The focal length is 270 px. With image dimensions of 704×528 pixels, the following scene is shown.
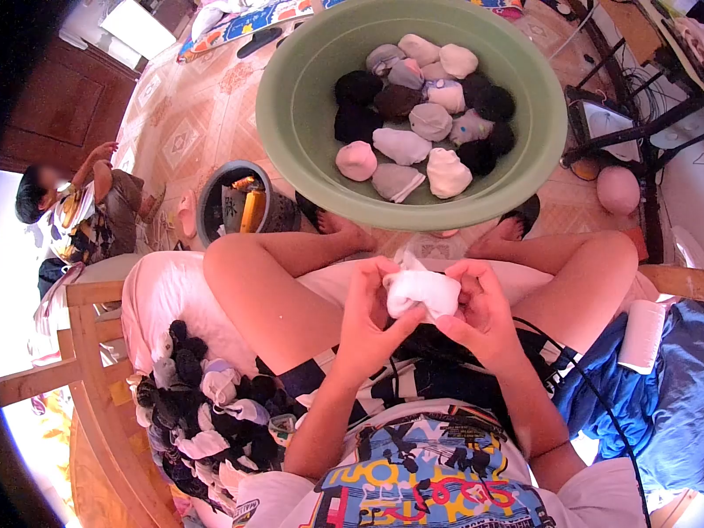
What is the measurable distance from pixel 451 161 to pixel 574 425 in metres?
0.575

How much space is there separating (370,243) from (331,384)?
1.927 feet

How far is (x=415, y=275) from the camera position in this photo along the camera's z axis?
262 mm

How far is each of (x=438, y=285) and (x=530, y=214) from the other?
73.9cm

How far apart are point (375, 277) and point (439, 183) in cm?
22.0

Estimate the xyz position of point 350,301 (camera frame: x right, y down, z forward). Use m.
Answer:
(-0.002, 0.038, 0.274)

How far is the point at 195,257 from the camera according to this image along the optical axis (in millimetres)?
649

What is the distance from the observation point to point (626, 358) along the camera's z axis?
33.7cm

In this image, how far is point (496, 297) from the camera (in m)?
0.237

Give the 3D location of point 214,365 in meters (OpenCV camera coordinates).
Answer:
(-0.348, 0.242, 0.573)

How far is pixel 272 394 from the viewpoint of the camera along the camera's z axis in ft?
1.721

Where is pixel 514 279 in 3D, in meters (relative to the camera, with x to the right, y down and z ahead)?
(0.306, 0.027, 0.449)

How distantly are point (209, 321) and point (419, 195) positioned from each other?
572mm

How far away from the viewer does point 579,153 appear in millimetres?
705

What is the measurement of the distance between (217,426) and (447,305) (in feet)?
1.814

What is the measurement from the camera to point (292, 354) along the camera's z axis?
42.5 centimetres

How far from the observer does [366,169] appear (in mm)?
442

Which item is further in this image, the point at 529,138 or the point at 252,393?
the point at 252,393

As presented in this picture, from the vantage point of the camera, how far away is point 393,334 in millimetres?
260
